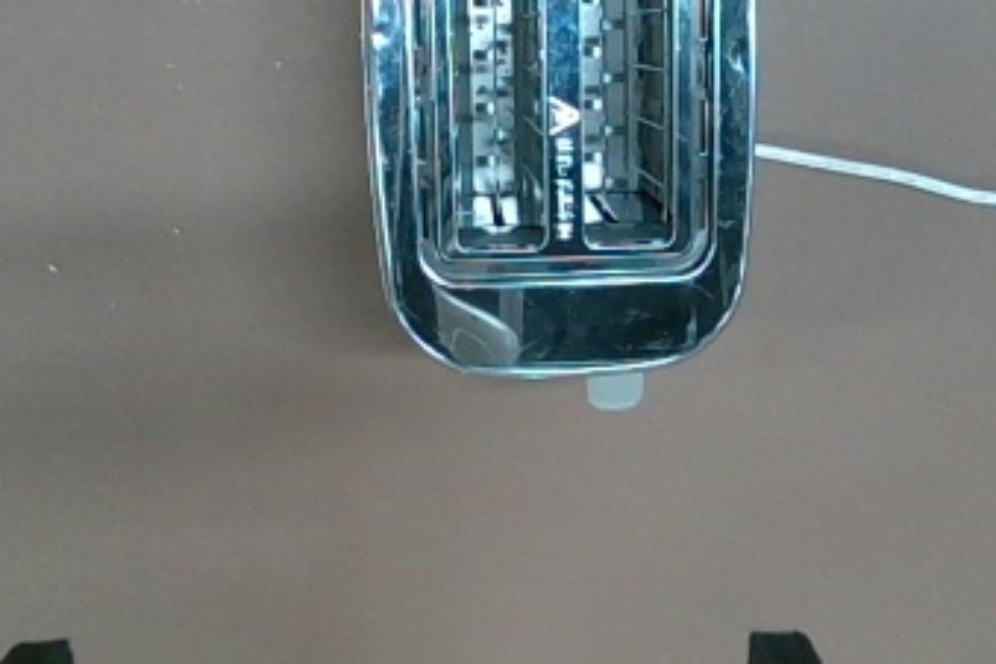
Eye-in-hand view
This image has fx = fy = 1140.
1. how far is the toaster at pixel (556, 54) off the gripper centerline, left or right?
4.0cm right to line up with the toaster at pixel (556, 54).
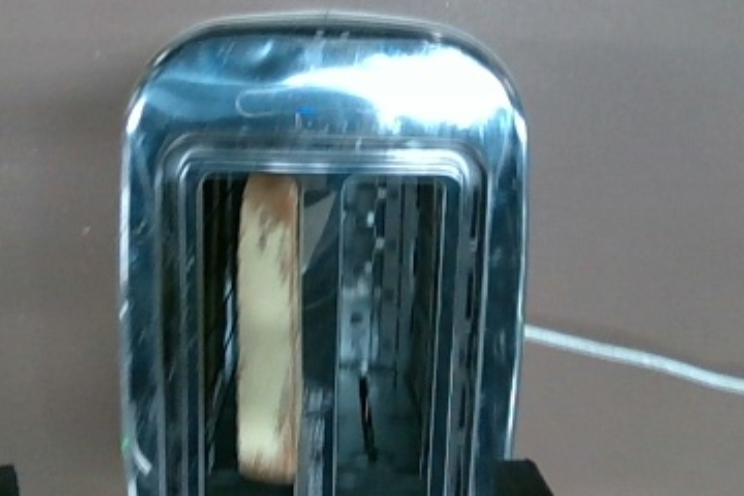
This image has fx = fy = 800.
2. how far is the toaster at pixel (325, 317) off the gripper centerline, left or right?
1.8cm right to line up with the toaster at pixel (325, 317).
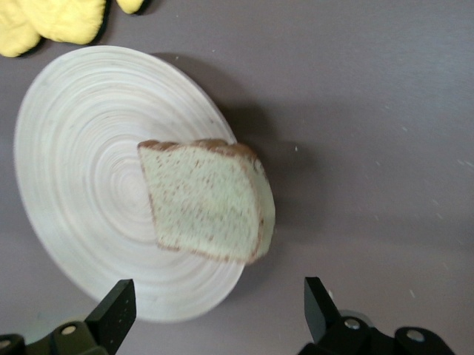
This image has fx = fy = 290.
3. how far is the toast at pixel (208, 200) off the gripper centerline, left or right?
1.5cm left to line up with the toast at pixel (208, 200).
